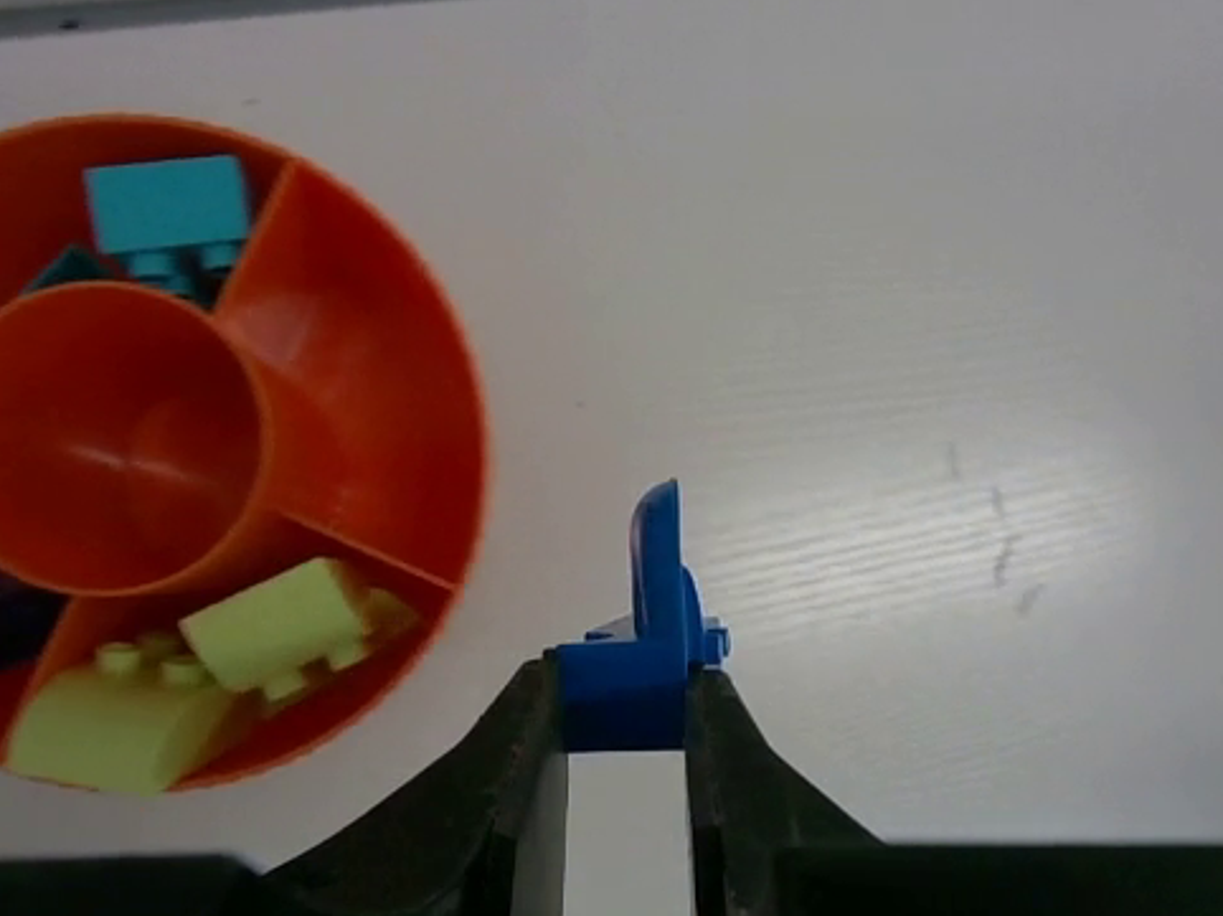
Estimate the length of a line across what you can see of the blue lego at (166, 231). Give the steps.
True size ≈ 3.2 cm
Edges: (98, 238), (250, 223)
Size in pixels = √((250 - 98)² + (238 - 223)²) = 153 px
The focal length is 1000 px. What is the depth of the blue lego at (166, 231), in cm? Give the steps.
Distance = focal length × true size / size in pixels = 1000 × 3.2 / 153 = 20.9 cm
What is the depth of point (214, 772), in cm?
22.1
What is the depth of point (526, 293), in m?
0.325
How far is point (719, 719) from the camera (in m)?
0.115
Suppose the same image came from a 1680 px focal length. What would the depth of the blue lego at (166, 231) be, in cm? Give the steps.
Distance = focal length × true size / size in pixels = 1680 × 3.2 / 153 = 35.1 cm
